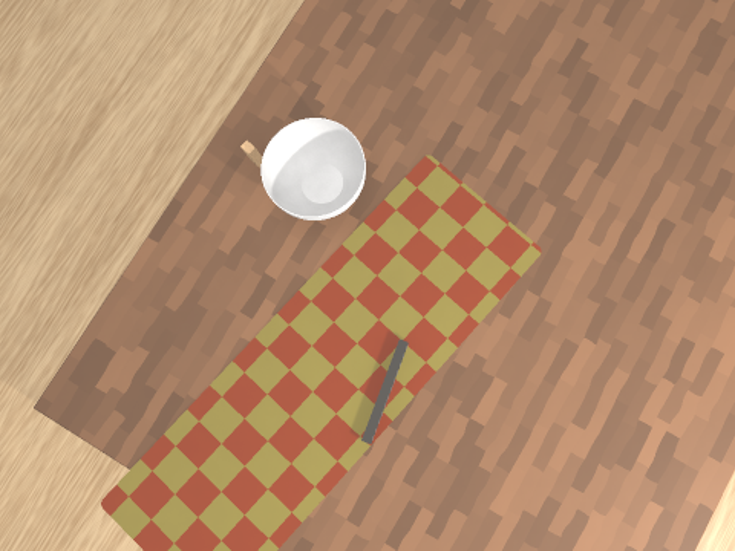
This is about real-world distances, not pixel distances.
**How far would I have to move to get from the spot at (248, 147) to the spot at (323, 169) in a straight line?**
10cm

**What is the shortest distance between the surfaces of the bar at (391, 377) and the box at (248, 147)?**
30cm

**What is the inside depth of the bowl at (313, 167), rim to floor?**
6cm

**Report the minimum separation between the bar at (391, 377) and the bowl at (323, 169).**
17cm

